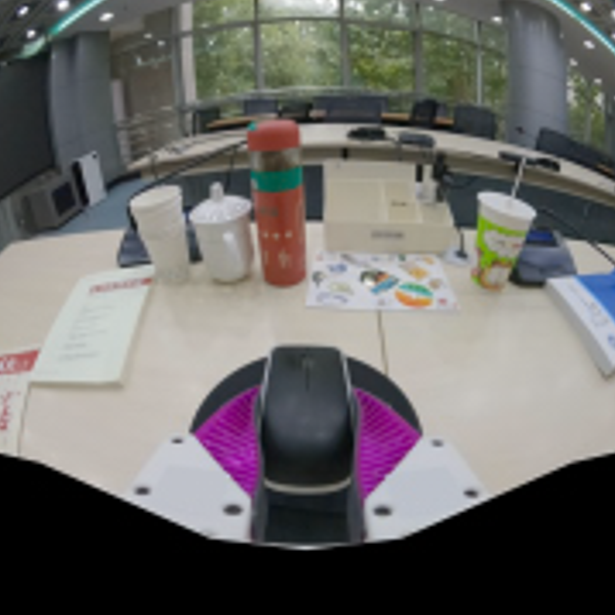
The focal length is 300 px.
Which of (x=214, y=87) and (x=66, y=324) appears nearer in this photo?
(x=66, y=324)

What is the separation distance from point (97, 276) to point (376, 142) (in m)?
1.37

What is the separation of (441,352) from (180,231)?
0.39 m

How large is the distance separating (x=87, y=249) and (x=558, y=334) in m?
0.95

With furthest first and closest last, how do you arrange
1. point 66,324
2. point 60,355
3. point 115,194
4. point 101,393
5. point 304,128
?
point 115,194 → point 304,128 → point 66,324 → point 60,355 → point 101,393

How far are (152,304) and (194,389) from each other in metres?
0.18

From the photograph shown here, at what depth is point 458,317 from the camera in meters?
0.37

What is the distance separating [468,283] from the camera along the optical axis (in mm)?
420

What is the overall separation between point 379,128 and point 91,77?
465.7 centimetres

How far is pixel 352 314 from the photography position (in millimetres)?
382

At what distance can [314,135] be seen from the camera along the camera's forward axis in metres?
1.51

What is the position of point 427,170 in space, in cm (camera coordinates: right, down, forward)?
(22.8, -25.3, 49.0)

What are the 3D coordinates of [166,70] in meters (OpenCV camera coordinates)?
(-2.309, -3.744, 3.272)

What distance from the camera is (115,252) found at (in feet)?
1.79

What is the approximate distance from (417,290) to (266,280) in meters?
0.22

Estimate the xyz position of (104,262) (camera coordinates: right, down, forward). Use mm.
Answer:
(-421, -82, 515)

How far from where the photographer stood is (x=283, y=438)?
0.13 metres

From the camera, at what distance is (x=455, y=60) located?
3121mm

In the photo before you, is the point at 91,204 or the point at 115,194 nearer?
the point at 91,204

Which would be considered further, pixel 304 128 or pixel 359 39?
pixel 359 39

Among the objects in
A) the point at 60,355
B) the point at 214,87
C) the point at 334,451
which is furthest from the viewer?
the point at 214,87

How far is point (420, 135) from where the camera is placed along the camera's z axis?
135.3 cm

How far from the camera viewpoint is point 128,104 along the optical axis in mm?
3584
